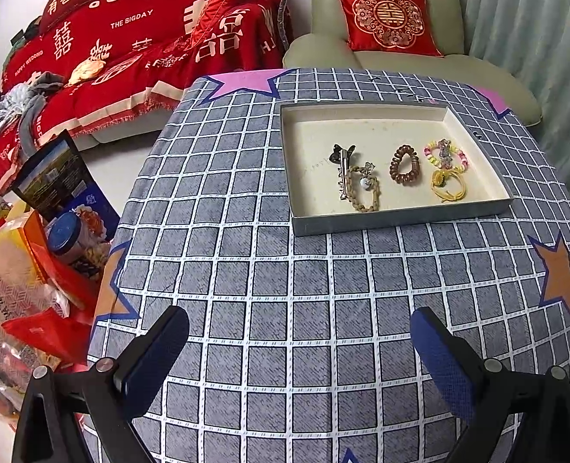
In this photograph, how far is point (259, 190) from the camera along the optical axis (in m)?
0.32

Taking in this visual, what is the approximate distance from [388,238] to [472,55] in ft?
4.64

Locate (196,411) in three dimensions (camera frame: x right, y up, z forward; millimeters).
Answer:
(-83, -162, 193)

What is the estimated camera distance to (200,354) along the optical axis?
22.3 cm

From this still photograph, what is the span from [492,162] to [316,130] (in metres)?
0.27

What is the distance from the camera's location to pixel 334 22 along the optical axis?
34.77 inches

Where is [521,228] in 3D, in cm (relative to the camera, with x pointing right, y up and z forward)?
(32.7, 0.5, 26.3)

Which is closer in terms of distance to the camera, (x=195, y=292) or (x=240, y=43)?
(x=195, y=292)

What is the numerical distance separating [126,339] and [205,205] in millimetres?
182

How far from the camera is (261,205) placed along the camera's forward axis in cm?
30.9

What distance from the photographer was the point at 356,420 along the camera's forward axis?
0.18 m

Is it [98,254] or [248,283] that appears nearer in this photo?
[248,283]

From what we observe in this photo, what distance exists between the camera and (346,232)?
0.28 metres

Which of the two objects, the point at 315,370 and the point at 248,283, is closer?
the point at 315,370

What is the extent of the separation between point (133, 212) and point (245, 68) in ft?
2.51

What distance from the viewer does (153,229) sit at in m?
0.30

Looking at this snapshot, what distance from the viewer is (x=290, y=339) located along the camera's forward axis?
227mm

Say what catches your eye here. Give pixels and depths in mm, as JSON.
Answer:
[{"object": "table", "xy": [252, 282], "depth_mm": 260}]
